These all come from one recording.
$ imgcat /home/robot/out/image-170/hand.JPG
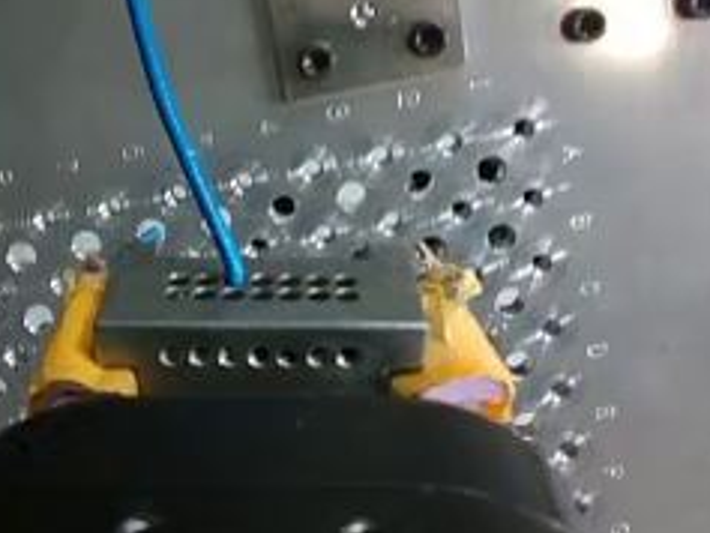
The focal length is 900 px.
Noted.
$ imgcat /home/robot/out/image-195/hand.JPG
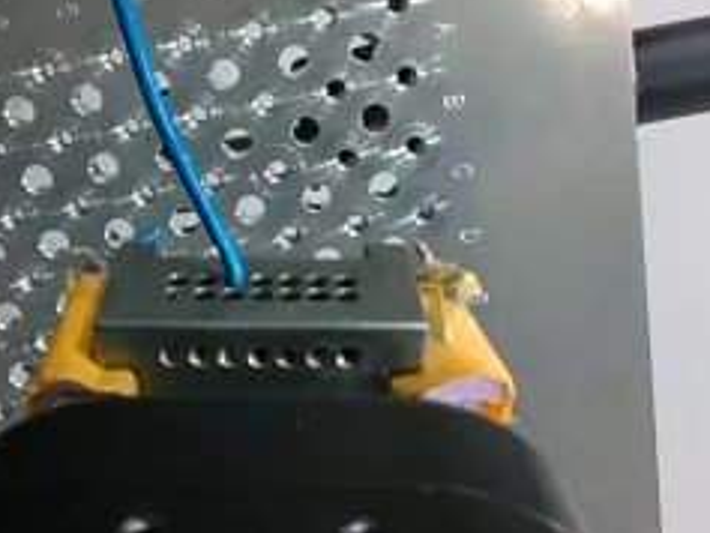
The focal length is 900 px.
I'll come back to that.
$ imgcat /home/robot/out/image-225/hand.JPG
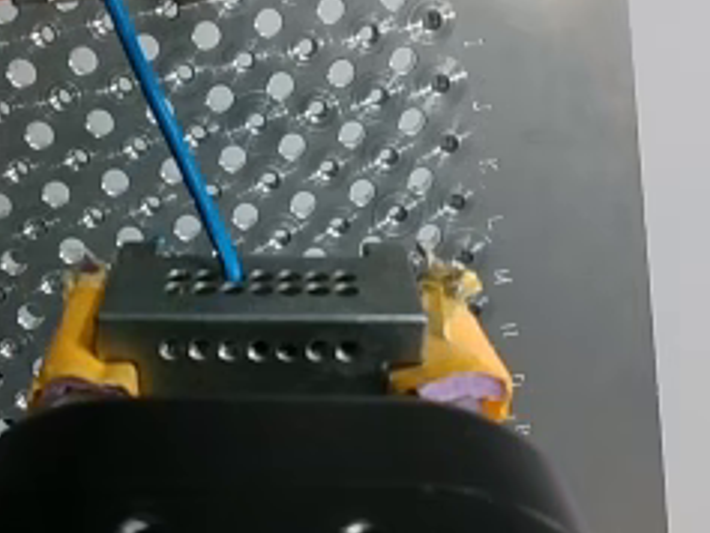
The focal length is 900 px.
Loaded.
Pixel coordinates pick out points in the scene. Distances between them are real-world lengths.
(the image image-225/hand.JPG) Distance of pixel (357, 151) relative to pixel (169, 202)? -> 7.0 centimetres
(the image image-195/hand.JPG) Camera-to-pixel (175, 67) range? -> 25.7 centimetres
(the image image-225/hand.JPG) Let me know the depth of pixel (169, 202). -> 30.7 centimetres
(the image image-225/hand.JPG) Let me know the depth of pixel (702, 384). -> 37.9 centimetres
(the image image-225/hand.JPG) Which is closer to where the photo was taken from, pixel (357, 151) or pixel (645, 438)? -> pixel (357, 151)
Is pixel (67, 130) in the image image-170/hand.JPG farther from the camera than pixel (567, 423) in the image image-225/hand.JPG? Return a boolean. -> false
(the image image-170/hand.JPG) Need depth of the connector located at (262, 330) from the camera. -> 11.7 centimetres
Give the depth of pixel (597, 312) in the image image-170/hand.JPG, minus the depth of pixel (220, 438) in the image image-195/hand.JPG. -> 21.1 centimetres
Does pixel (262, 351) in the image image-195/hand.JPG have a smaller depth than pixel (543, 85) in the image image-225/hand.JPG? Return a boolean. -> true
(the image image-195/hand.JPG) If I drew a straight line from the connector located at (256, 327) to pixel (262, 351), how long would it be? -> 0.4 centimetres
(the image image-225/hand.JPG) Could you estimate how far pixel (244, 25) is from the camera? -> 30.8 centimetres
